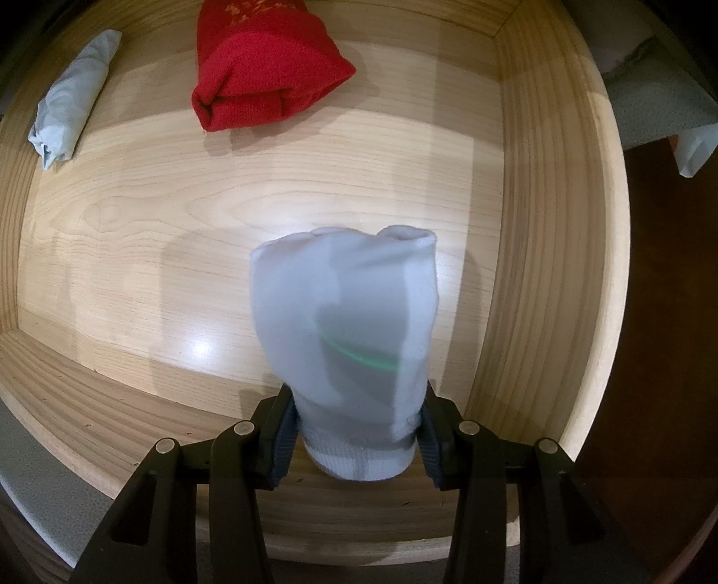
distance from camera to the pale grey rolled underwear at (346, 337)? around 7.8 cm
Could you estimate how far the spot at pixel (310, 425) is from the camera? around 9.4 cm
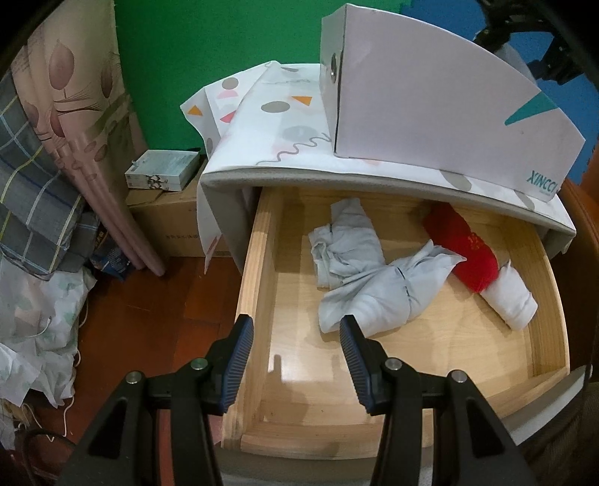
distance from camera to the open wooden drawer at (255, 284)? around 18.1 cm
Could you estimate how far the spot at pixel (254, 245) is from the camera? around 20.0 cm
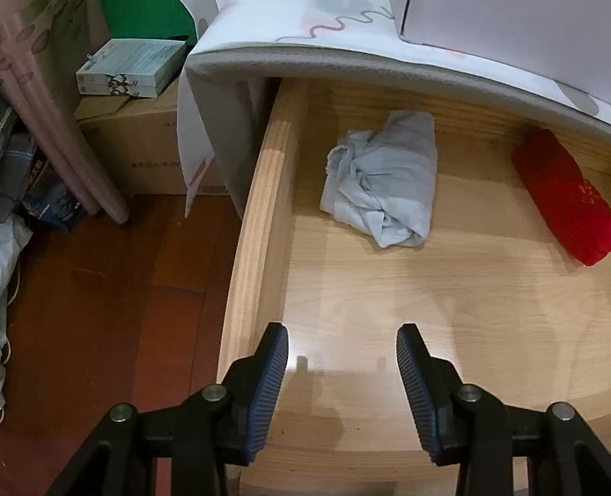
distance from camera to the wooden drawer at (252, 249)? around 15.9 cm
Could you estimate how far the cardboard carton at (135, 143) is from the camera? around 48.7 cm
